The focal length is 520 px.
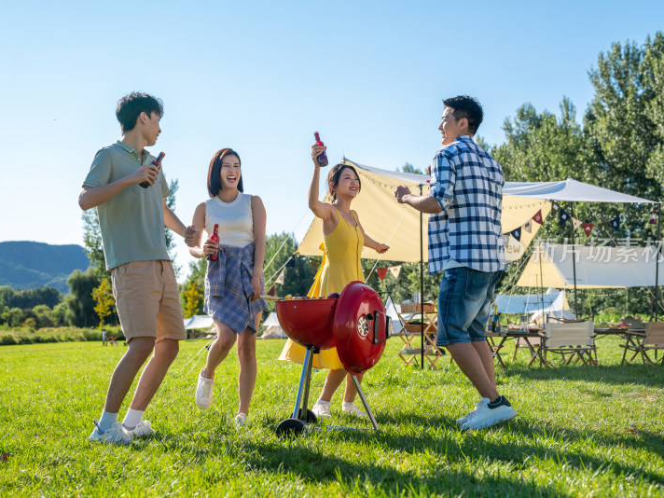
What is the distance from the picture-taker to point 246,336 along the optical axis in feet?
11.2

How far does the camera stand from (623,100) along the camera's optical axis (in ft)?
83.6

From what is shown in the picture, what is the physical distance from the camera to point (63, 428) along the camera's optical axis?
341 centimetres

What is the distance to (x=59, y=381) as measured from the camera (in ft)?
21.4

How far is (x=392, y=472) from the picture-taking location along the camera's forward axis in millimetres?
2278

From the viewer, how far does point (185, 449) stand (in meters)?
2.76

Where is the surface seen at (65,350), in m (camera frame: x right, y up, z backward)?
(-10.25, -3.90, -20.15)

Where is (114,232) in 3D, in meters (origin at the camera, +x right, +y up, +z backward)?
(-1.26, 0.09, -3.04)

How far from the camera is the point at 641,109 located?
80.3ft

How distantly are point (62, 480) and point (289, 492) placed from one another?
1.03 m

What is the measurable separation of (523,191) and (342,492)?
757 centimetres

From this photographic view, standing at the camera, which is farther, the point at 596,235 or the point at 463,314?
the point at 596,235

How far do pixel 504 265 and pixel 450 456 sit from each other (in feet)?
4.68

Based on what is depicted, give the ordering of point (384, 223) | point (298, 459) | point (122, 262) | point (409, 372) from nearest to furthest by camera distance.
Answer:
point (298, 459) < point (122, 262) < point (409, 372) < point (384, 223)

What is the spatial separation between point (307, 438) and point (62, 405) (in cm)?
262

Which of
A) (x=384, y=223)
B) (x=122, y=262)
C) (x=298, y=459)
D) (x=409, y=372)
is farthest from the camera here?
(x=384, y=223)

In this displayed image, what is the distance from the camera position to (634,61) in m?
25.5

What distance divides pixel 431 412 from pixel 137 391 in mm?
2049

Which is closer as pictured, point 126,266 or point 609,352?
point 126,266

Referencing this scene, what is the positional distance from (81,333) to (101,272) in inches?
206

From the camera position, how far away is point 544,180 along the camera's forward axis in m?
29.3

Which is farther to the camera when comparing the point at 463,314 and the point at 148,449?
the point at 463,314

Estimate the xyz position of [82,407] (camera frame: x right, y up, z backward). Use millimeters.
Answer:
(-2072, -1313, -4348)
